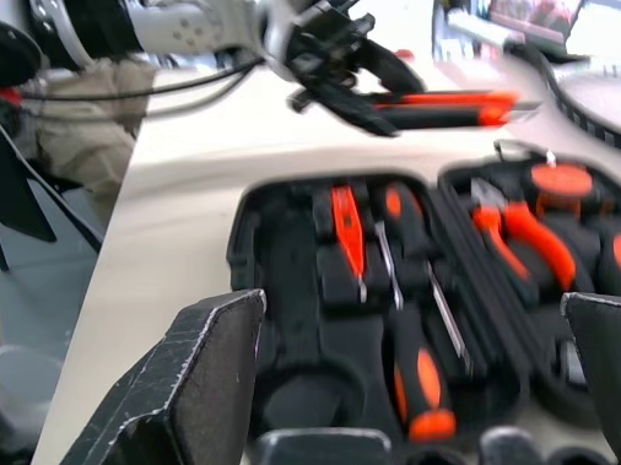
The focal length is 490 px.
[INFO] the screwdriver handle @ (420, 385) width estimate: 0.02 m
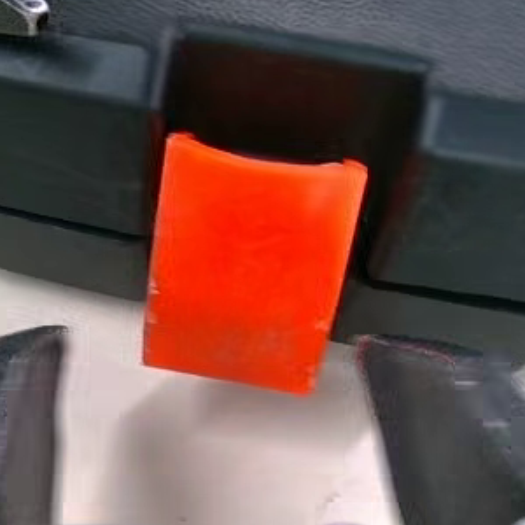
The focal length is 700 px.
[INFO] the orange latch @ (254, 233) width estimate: 0.03 m
